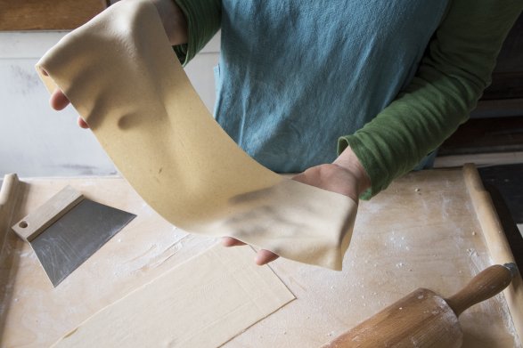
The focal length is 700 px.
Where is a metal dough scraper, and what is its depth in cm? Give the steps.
Position in the image: (69, 230)
Edge pixels: (31, 246), (132, 214)
Size in the image = √((132 - 31)² + (246 - 214)²) = 106 px
Real size ≈ 13.8 cm
Distance from the camera = focal length × real size / size in the image = 700 × 13.8 / 106 = 91.1 cm
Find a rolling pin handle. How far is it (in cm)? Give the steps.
Position in the image: (483, 287)
Edge pixels: (451, 307), (515, 265)
Size in the image = √((515 - 451)² + (307 - 265)²) = 77 px
Real size ≈ 8.9 cm
Distance from the camera = focal length × real size / size in the image = 700 × 8.9 / 77 = 80.9 cm
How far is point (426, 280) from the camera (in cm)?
87.0
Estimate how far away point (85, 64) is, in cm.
74.7
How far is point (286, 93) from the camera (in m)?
0.88
